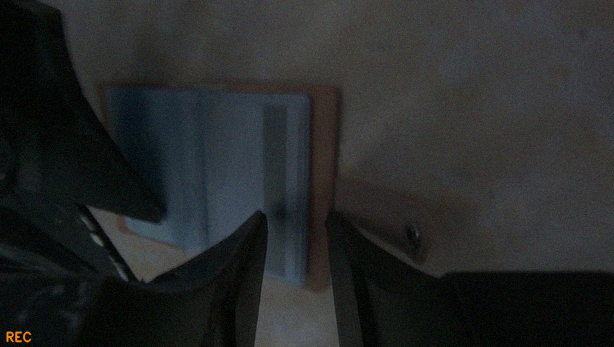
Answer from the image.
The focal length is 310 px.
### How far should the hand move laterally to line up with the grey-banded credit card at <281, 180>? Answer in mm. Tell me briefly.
I'd say 9 millimetres to the left.

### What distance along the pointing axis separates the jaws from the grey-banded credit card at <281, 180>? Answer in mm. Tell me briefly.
Close to 19 millimetres.

